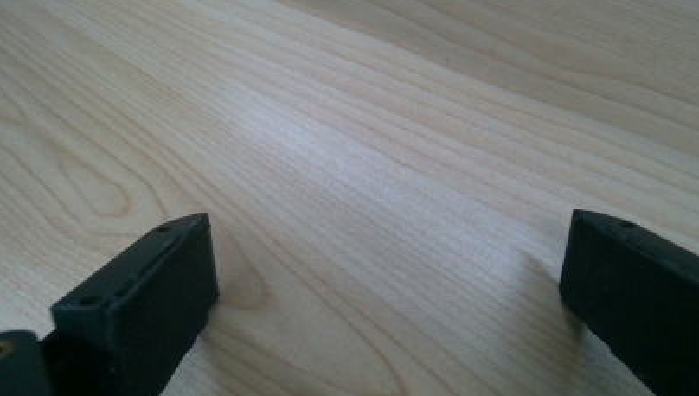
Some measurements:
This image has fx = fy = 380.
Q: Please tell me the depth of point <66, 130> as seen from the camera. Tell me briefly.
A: Point <66, 130> is at a depth of 4.9 in.
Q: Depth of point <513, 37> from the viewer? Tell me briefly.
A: The camera is separated from point <513, 37> by 5.6 in.
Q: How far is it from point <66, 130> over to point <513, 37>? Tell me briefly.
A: Measured point to point, point <66, 130> and point <513, 37> are 6.4 in apart.
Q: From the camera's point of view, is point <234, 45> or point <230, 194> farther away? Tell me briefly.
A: In this photo, of point <230, 194> and point <234, 45>, the more distant one is point <234, 45>.
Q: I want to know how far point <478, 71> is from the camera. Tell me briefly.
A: Seen from the camera, point <478, 71> lies at a depth of 5.3 in.
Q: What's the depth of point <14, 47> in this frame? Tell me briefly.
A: The distance from the camera to point <14, 47> is 5.6 in.
